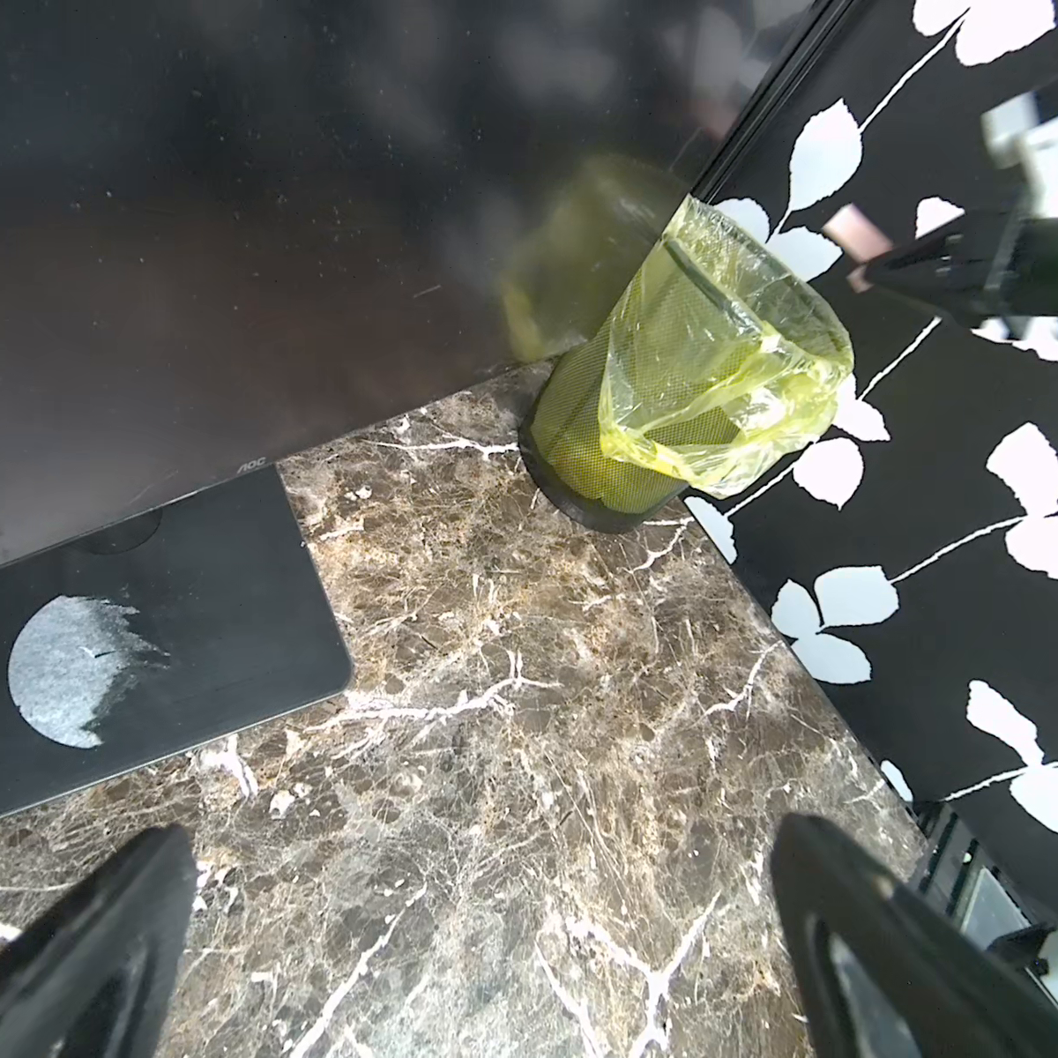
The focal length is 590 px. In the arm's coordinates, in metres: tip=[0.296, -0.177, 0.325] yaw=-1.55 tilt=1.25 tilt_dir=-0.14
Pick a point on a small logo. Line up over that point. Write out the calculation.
Small logo: pixel (253, 465)
Going straight down, the gripper lands at: (206, 1018)
Error right in the picture: about -0.054 m (measured in the arm's xy plane; from this camera angle, the point appears right of the landing spot)
Error up in the picture: about 0.180 m
Picture right, in the arm's axes = (cos(yaw), sin(yaw)) = (cos(-1.55), sin(-1.55)) = (0.021, -1.000)
Picture up, in the arm's axes = (-sin(yaw), cos(yaw)) = (1.000, 0.021)
Move = error right * picture right + error up * picture up = -0.054 * (0.021, -1.000) + 0.180 * (1.000, 0.021) = (0.179, 0.058) m
New position = tip + move = (0.296, -0.177) + (0.179, 0.058) = (0.475, -0.119) m
Length of the move = sqrt(0.179^2 + 0.058^2) = 0.188 m
Lined up before moving (within 0.02 m)? 0.188 >= 0.02, so no
